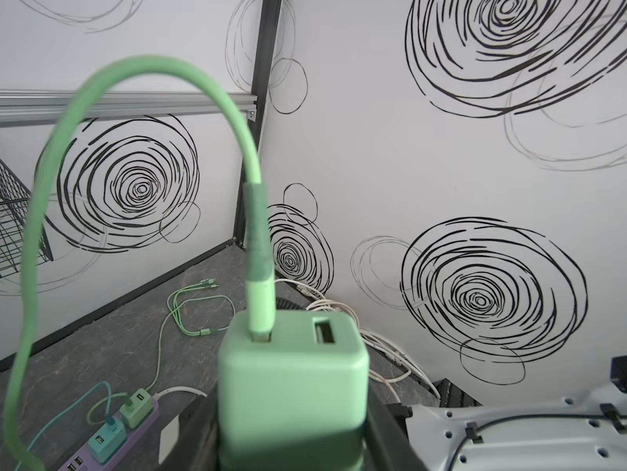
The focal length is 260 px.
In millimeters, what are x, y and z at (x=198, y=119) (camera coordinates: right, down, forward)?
(-265, -249, 586)

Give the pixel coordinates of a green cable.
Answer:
(40, 205)

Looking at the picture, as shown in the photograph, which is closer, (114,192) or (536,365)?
(114,192)

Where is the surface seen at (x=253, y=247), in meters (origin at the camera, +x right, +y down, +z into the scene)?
(-0.017, 0.003, 0.070)

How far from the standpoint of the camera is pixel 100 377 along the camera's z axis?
0.464m

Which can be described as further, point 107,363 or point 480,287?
point 480,287

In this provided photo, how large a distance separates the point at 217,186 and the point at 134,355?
1.434ft

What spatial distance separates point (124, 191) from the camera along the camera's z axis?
0.519 m

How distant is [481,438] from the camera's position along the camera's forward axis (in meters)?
0.236

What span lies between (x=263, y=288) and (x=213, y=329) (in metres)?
0.616

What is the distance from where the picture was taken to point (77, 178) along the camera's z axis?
17.22 inches

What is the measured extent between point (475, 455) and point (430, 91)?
1.683 ft

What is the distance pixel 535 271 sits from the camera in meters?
0.524

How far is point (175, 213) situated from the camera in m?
0.656

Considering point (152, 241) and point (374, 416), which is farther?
point (152, 241)

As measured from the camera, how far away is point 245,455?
69 millimetres

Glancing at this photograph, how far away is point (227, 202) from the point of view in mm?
802

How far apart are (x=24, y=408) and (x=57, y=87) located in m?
0.488
